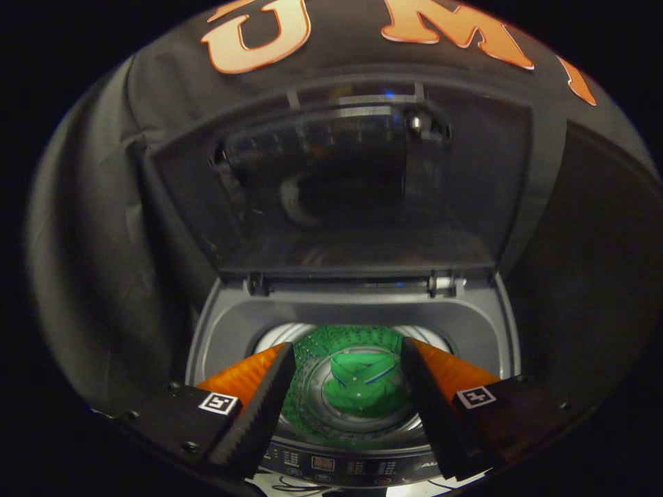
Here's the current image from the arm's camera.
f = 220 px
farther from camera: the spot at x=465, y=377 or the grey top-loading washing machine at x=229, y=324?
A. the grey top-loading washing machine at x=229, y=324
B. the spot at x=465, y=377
A.
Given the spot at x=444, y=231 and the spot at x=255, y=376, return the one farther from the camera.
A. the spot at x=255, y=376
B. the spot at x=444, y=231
B.
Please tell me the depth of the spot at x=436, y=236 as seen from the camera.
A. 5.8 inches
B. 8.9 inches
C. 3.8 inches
B.
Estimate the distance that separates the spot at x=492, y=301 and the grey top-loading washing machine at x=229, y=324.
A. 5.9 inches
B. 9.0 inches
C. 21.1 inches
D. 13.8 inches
D.
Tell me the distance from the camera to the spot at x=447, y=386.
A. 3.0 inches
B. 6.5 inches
A.
